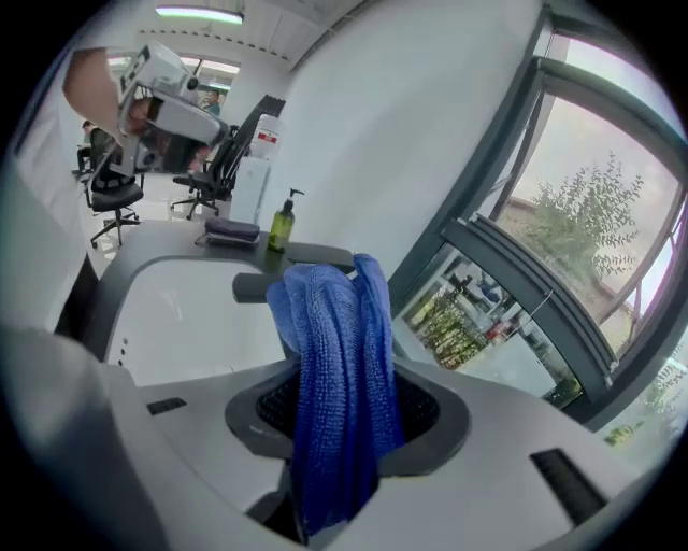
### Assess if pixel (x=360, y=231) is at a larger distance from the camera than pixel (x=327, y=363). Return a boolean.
true

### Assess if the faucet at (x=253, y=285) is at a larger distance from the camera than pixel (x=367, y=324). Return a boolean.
true

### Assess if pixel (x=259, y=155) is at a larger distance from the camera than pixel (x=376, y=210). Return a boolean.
true

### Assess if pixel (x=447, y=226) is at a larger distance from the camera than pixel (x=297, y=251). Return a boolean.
true

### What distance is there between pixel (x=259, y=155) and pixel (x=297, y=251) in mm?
1836

